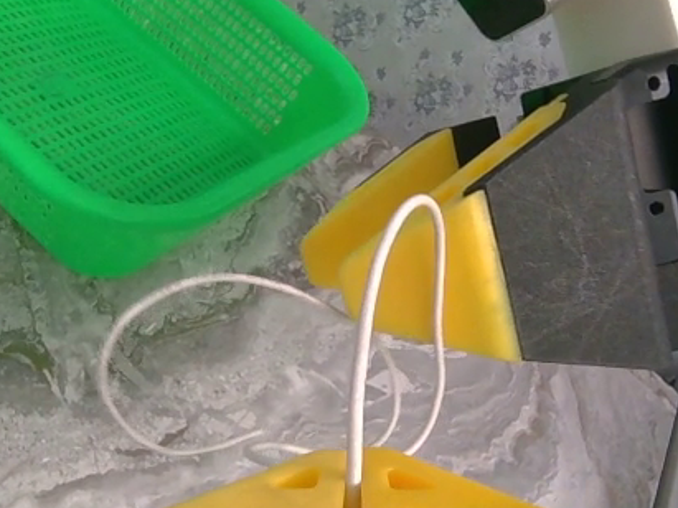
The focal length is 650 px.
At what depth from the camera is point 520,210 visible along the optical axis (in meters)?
0.12

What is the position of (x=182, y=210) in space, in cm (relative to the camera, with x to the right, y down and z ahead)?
(-7.6, -2.1, 31.5)

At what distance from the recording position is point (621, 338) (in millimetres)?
131

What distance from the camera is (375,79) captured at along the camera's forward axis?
2.246ft

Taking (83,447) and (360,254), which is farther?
(83,447)

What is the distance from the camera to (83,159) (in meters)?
0.43

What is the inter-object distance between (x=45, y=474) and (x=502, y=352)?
25.9cm

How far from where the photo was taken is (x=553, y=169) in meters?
0.12

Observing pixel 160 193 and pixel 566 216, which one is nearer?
pixel 566 216

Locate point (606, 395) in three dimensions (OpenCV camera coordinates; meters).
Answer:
(0.217, 0.114, 0.525)

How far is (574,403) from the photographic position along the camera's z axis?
0.50 meters

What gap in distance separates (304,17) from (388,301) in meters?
0.62

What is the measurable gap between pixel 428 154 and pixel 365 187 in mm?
22

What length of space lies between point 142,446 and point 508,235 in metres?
0.27

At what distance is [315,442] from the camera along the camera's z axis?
1.246 feet

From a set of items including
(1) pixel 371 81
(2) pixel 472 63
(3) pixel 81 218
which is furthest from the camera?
(1) pixel 371 81

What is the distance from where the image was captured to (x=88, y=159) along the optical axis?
1.413 feet
